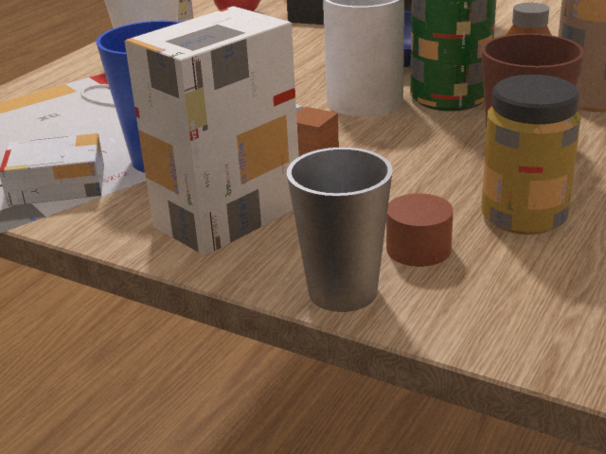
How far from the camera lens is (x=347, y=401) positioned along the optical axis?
141.8 cm

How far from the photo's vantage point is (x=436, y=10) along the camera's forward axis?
812 millimetres

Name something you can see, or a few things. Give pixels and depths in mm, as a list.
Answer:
- mug (364, 56): 830 mm
- cup (341, 223): 542 mm

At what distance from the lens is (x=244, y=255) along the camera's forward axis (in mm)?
652

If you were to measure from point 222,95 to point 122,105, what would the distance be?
16.3cm

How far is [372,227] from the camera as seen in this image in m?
0.55

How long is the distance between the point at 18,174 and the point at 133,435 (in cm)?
75.0

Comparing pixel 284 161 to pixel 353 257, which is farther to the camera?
pixel 284 161

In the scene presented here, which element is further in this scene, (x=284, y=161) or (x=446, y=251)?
(x=284, y=161)

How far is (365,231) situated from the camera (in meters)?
0.55

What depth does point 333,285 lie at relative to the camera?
22.54 inches

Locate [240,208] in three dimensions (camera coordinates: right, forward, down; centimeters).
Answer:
(-4.7, 66.3, -1.4)

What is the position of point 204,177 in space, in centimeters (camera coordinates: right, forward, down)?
(-7.0, 62.6, -3.5)

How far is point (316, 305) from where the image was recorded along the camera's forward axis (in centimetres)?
59.3

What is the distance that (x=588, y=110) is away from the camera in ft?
2.77

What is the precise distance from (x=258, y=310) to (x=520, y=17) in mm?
350

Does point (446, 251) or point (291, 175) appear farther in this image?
point (446, 251)

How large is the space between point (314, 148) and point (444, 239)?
192 millimetres
